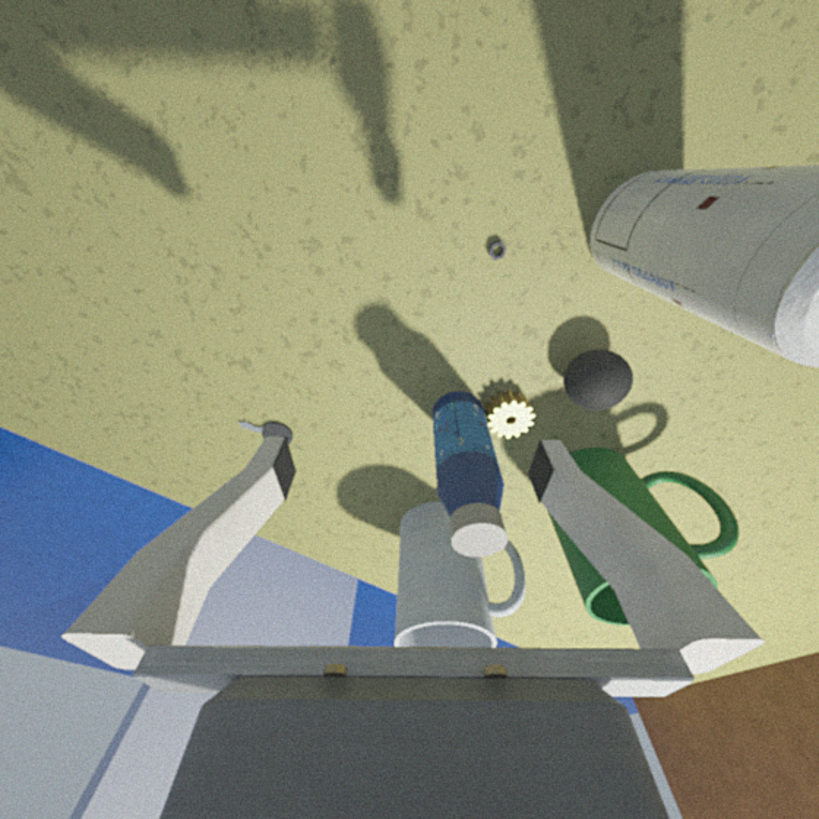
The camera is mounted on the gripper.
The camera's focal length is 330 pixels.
> The mug at <445, 585> — left of the gripper or not?
A) No
B) Yes
A
> Determine which is closer to the fingertips between the ball and the can.
A) the ball
B) the can
B
> Does the gear lie closer than 0.2m to the tips of the claw?
A) Yes
B) No
A
> Is the key leftward or rightward of the gripper?
A) right
B) left
B
> I'm aiming for the spot at pixel <221, 478>: left or right from here?
A) right
B) left
B
> I need the distance between the fingertips and the bottle.
A) 0.61m
B) 0.07m
C) 0.15m
D) 0.30m
B
> For alignment with the nut, what lateral step should the arm take?
A) right 0.05m
B) left 0.05m
A
